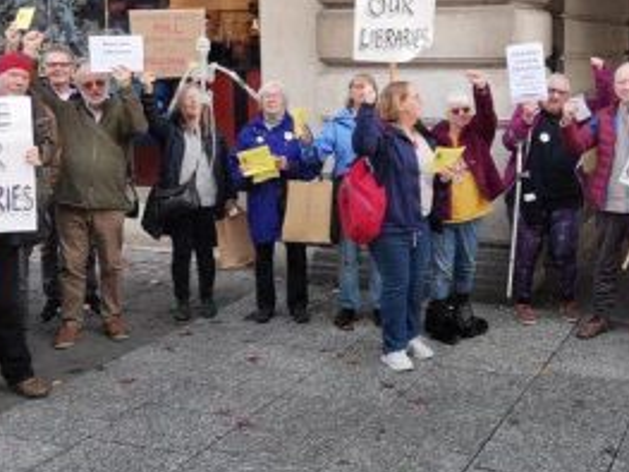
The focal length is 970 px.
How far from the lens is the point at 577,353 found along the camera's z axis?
6.46 m

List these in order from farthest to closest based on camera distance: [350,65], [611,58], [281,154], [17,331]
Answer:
[611,58], [350,65], [281,154], [17,331]

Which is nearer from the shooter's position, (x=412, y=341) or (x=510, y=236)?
(x=412, y=341)

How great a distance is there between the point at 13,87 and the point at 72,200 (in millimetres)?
985

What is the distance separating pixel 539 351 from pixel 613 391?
0.87 m

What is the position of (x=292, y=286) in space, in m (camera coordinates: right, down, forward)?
(-0.15, 0.38, 7.63)

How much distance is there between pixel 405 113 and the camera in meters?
6.32

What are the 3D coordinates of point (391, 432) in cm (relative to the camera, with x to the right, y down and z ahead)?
(43, 106, 536)

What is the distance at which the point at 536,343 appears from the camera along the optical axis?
671 cm

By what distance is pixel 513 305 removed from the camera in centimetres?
768

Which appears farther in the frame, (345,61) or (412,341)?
(345,61)

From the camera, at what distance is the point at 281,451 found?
5208 millimetres

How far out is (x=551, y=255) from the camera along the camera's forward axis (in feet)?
24.1

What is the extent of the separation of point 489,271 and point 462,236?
102cm

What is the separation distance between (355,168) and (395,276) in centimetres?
75

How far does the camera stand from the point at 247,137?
292 inches

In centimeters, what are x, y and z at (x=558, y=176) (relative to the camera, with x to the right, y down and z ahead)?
(180, -44, 697)

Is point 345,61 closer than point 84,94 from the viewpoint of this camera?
No

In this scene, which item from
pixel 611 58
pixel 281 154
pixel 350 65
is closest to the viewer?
pixel 281 154

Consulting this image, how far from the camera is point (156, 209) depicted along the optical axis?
7453 millimetres

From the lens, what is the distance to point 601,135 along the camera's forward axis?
685cm

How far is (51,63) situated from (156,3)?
4.59 metres

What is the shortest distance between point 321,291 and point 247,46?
3.81 metres
